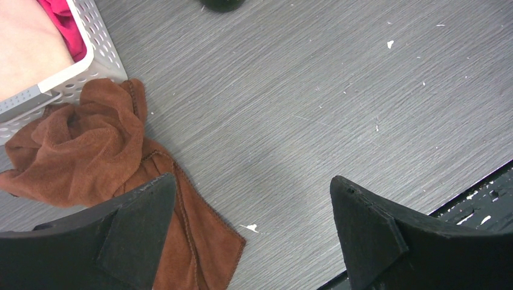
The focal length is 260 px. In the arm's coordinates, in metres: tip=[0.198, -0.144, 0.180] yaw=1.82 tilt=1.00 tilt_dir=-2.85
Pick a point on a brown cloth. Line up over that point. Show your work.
Brown cloth: pixel (84, 156)
Going straight down, the gripper lands at: (262, 179)
Error right in the image ≈ -0.180 m
Error up in the image ≈ 0.021 m
Image right, in the arm's axes = (cos(yaw), sin(yaw)) = (cos(1.82), sin(1.82)) = (-0.247, 0.969)
Image up, in the arm's axes = (-sin(yaw), cos(yaw)) = (-0.969, -0.247)
Move = error right * image right + error up * image up = -0.180 * (-0.247, 0.969) + 0.021 * (-0.969, -0.247) = (0.024, -0.180) m
New position = tip + move = (0.198, -0.144) + (0.024, -0.180) = (0.222, -0.324) m
Length of the move = sqrt(0.024^2 + (-0.180)^2) = 0.182 m
Lined up already (within 0.02 m)? 0.182 >= 0.02, so no
